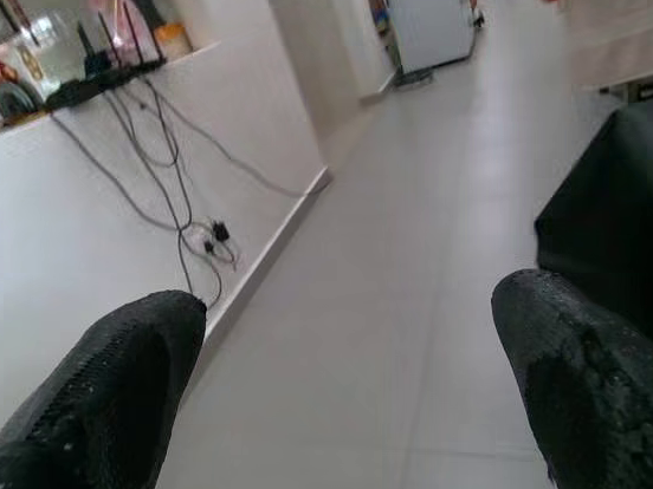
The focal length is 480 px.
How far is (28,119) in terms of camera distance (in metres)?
1.004

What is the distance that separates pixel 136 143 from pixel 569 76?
103.0 centimetres

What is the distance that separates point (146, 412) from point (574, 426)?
0.065 m

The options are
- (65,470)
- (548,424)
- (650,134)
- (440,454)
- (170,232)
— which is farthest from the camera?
(170,232)

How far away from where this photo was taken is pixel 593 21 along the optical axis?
0.992 metres

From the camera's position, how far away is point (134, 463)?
0.069 m

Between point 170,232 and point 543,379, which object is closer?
point 543,379

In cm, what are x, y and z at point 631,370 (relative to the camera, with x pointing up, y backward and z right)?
(-1.7, -6.5, 4.0)

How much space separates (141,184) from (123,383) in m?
1.256

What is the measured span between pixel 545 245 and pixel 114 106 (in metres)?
1.072

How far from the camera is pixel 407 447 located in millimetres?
962

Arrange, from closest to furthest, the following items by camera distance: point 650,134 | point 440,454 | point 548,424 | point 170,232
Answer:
point 548,424, point 650,134, point 440,454, point 170,232

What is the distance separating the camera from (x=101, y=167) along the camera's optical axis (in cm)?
112.1

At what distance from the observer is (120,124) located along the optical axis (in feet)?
3.891

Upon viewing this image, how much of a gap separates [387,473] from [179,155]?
3.233 feet

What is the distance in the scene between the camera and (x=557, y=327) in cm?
7.8

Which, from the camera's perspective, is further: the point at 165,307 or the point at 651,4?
the point at 651,4

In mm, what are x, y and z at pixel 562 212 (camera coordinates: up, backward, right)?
(30, -452, 217)

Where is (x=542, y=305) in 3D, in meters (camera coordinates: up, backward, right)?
(-0.011, -0.084, 0.037)

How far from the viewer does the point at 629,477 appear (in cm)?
6.2

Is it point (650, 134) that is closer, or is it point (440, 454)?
point (650, 134)

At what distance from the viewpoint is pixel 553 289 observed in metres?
0.087

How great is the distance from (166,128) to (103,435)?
4.522 ft
